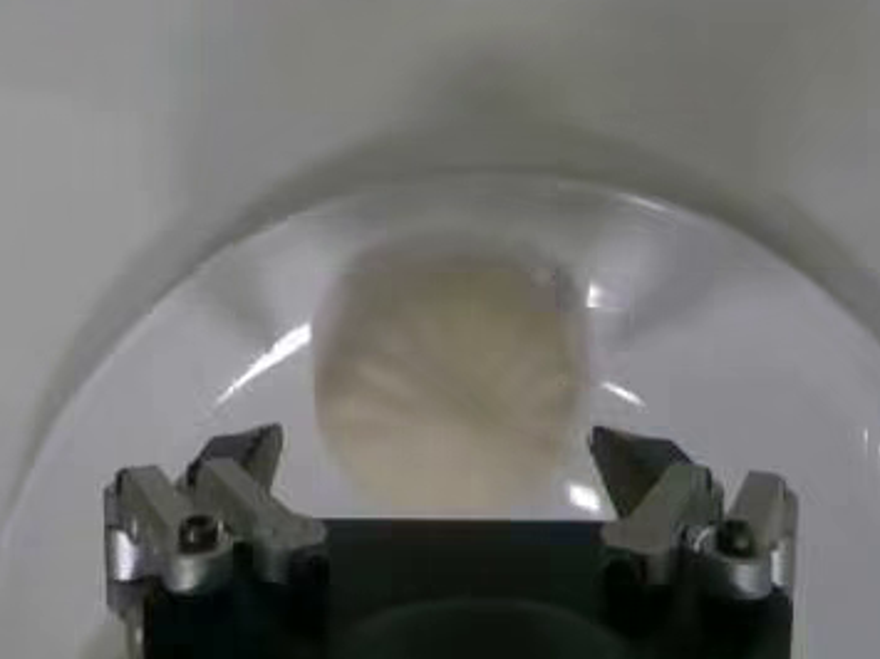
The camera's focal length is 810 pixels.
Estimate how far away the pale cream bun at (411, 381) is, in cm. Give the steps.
True size ≈ 8.5 cm
Edge pixels: (316, 381), (578, 381)
Apparent size = 578 − 316 = 262 px
Depth = focal length × true size ÷ apparent size = 810 × 8.5 ÷ 262 = 26.3 cm
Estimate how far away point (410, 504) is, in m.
0.266
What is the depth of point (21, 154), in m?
0.283
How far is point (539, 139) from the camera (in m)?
0.280
